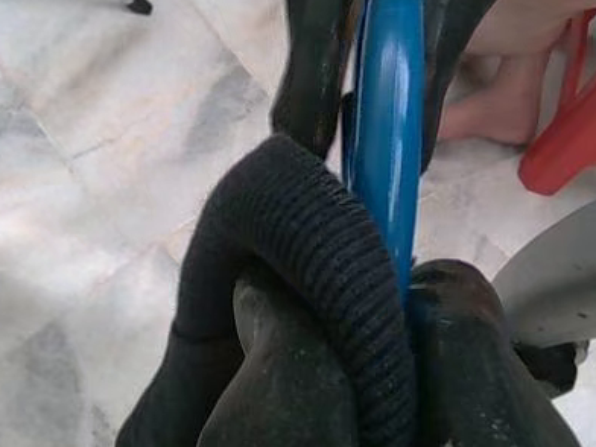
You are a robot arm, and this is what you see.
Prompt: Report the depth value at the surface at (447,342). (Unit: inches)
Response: 2.6

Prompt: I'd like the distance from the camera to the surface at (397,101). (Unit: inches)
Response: 3.4

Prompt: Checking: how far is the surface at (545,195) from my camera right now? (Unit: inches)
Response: 37.1

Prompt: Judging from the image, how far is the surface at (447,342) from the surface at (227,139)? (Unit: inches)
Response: 34.8

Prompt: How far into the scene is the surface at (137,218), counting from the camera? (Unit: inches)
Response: 34.4

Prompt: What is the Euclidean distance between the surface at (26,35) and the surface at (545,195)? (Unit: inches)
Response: 33.6

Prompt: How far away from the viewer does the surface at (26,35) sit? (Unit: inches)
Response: 38.7

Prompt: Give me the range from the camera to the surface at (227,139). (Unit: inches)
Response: 36.6

